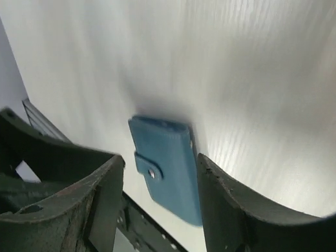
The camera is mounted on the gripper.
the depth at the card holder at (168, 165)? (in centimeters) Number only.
22.8
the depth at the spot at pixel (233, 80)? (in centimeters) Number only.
16.1
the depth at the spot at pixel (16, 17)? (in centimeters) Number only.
39.5
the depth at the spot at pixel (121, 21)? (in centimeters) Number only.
21.4
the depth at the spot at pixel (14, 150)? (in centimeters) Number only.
22.5
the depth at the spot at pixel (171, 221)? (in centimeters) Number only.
31.5
